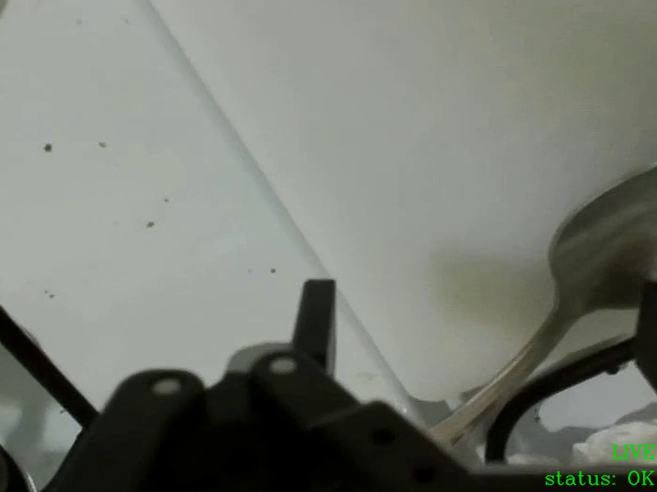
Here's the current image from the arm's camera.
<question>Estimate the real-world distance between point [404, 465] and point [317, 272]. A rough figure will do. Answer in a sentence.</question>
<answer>It's about 12 centimetres.</answer>
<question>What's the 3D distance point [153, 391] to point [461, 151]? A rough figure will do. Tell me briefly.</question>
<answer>Just about 10 centimetres.</answer>
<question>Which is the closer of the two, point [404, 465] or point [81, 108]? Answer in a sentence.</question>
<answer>That's point [404, 465].</answer>
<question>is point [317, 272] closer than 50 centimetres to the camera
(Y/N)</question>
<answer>Y.</answer>
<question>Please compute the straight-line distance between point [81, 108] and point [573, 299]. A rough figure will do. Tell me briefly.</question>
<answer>Approximately 14 centimetres.</answer>
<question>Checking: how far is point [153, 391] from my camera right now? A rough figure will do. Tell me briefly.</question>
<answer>11 centimetres.</answer>
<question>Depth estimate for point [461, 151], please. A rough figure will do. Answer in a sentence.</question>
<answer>Its depth is about 17 centimetres.</answer>
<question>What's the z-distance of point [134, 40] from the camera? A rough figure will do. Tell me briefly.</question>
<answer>Roughly 17 centimetres from the viewpoint.</answer>
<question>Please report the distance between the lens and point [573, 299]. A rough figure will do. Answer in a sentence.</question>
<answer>I'd say 18 centimetres.</answer>
